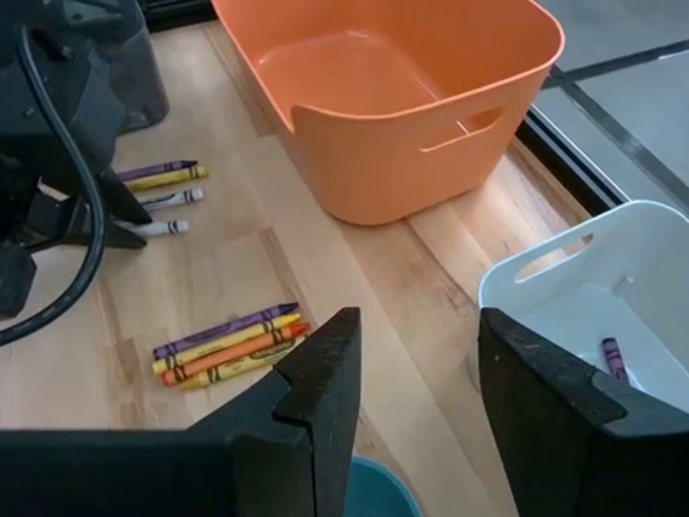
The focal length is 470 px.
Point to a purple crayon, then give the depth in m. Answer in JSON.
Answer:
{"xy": [612, 356], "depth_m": 0.277}

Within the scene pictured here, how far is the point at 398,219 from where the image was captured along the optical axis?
34.2 cm

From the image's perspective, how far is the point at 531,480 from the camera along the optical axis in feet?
0.252

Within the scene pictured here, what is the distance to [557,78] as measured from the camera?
1.814 m

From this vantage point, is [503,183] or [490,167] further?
[503,183]

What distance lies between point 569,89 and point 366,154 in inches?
72.66

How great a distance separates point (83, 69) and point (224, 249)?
143 mm

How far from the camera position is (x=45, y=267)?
0.340 metres

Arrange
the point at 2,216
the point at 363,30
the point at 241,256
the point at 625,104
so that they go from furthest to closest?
the point at 625,104 → the point at 363,30 → the point at 241,256 → the point at 2,216

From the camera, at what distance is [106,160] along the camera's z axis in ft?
0.824

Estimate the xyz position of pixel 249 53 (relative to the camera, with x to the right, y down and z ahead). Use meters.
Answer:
(-0.089, -0.193, 0.447)

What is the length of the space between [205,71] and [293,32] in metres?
0.094

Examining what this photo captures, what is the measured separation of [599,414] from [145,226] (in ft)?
1.139

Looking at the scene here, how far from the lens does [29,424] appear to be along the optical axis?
27.9cm

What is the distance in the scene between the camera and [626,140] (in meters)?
1.603

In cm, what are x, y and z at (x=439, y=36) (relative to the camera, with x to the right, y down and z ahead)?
(8.4, -19.4, 40.1)

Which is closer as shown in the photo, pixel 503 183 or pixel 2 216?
pixel 2 216

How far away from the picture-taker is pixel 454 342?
0.296 metres
